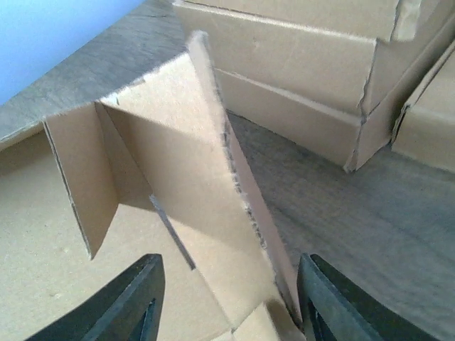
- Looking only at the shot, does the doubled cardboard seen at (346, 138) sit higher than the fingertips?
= Yes.
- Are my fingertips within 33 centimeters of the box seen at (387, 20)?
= Yes.
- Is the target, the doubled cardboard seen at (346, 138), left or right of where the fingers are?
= right
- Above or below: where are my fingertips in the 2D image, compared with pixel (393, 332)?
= Above.
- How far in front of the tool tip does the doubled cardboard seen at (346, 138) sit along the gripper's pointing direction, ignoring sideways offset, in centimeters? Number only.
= 14
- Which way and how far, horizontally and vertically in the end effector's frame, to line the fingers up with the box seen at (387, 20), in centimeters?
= right by 8, up by 8
